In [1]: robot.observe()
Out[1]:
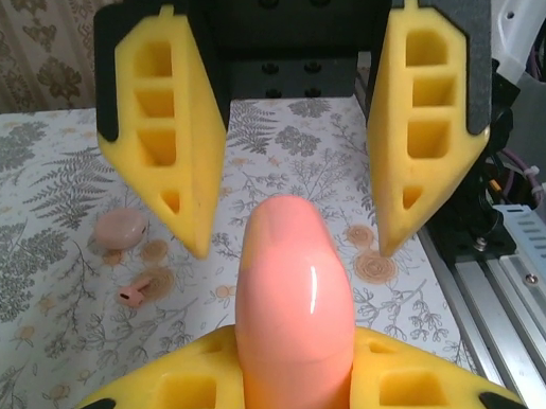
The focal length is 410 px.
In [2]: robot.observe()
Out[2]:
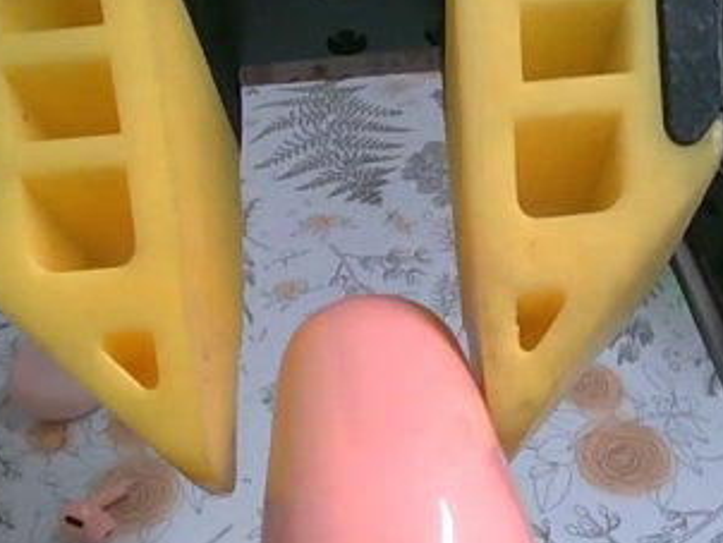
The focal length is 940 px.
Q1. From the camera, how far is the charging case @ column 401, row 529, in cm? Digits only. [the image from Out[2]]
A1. 6.3

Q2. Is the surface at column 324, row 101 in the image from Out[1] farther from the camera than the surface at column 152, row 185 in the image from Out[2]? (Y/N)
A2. Y

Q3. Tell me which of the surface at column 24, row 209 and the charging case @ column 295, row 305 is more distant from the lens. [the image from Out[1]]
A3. surface at column 24, row 209

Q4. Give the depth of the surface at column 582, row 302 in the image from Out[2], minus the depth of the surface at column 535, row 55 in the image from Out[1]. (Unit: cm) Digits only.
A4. -53.1

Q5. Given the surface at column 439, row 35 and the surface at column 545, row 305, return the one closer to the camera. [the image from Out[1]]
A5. surface at column 439, row 35

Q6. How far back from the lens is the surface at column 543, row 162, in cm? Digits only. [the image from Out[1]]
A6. 48.4

